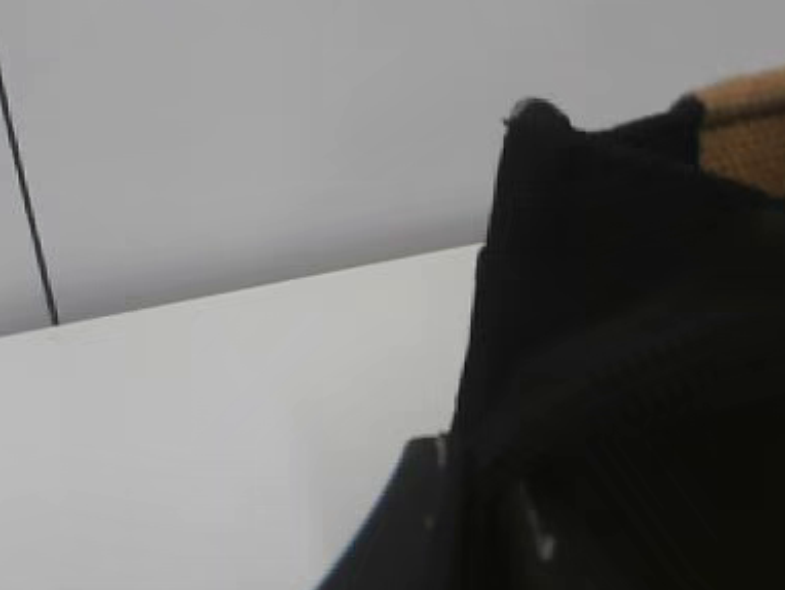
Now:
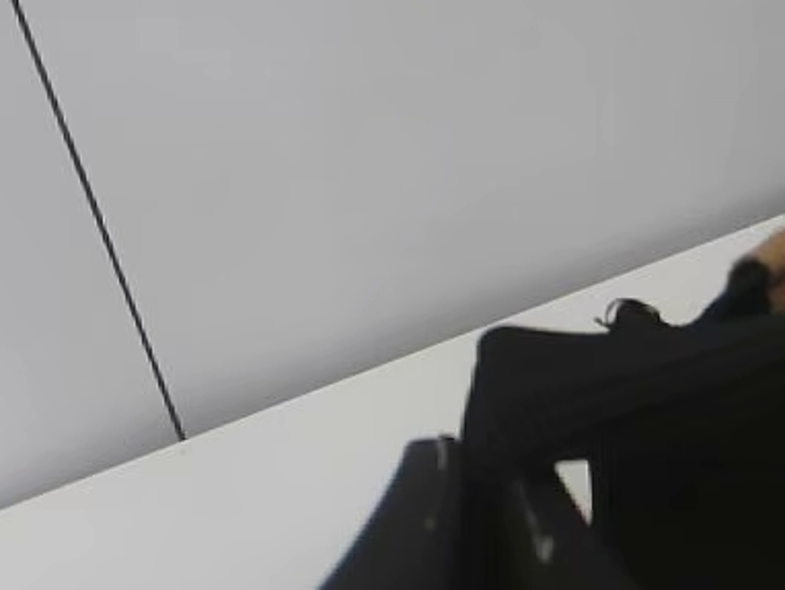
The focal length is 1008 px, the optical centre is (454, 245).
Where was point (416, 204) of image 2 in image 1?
[349, 119]
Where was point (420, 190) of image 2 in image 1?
[356, 104]
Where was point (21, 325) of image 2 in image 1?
out of view
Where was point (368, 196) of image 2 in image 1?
[300, 99]
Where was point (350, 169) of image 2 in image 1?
[285, 66]
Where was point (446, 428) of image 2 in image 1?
[339, 357]
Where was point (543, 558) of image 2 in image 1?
on the gripper
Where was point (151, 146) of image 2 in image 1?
out of view
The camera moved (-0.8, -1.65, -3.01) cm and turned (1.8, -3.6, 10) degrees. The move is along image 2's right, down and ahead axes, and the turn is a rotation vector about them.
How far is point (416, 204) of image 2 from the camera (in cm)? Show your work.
Match in image 1: (349, 119)
Lens distortion: small
With the camera's turn undone = (349, 119) rotated by (-1.8, 3.6, -10) degrees = (395, 166)
Shift in y = 166 - 204 = -38 px
Pixels from centre = 166 - 245 = -79 px
Depth = (focal length × move down - pixels from centre × move ahead) / shift = (1008 × (-1.65) - (-79) × (-3.01)) / (-38) = (-1663.2 - 237.79) / (-38) = -1900.99 / (-38) = 50.0 cm
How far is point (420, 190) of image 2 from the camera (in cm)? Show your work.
Match in image 1: (356, 104)
Lens distortion: small
With the camera's turn undone = (356, 104) rotated by (-1.8, 3.6, -10) degrees = (400, 150)
Shift in y = 150 - 190 = -40 px
Pixels from centre = 150 - 245 = -95 px
Depth = (focal length × move down - pixels from centre × move ahead) / shift = (1008 × (-1.65) - (-95) × (-3.01)) / (-40) = (-1663.2 - 285.95) / (-40) = -1949.15 / (-40) = 48.7 cm
